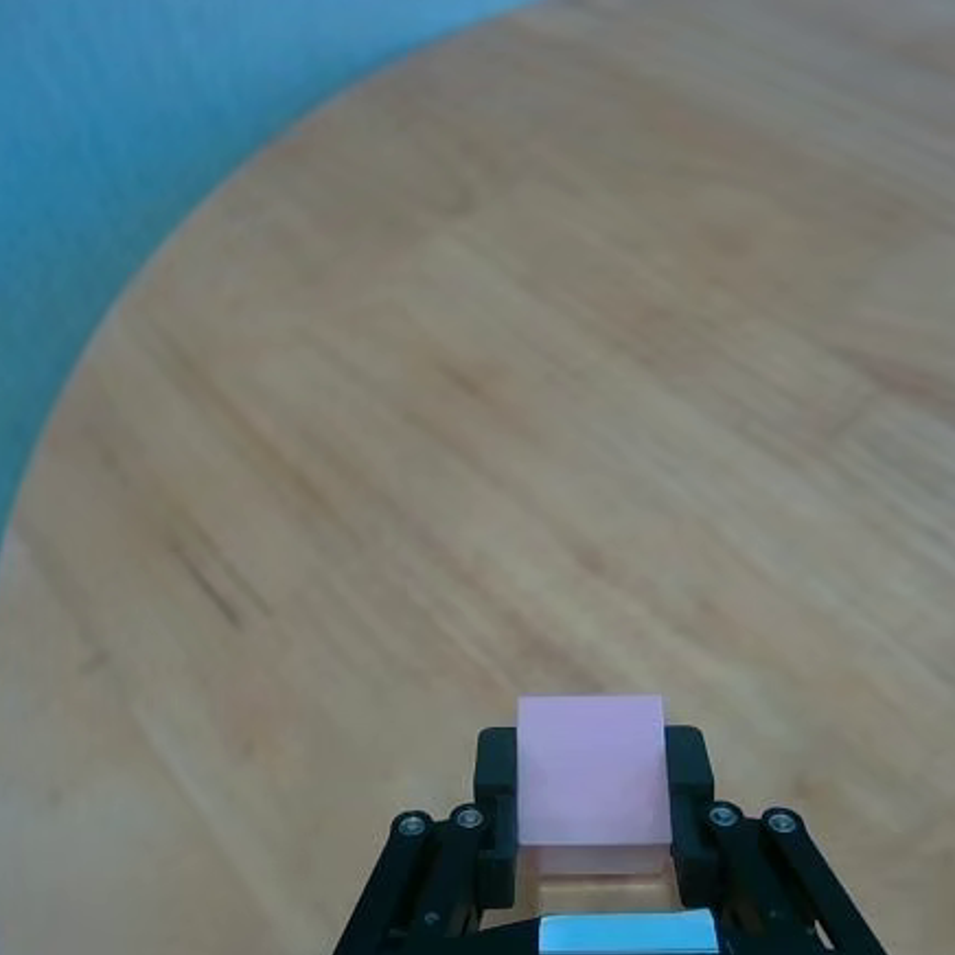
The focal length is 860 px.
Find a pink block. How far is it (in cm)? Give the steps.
Pixel: (594, 778)
Endpoints: (593, 697), (593, 872)
Apparent span = 872 - 697 = 175 px
Physical span ≈ 3.4 cm
Depth = focal length * physical span / apparent span = 860 * 3.4 / 175 = 16.7 cm
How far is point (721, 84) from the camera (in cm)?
36.2
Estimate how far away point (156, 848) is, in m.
0.205
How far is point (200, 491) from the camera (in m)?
0.265
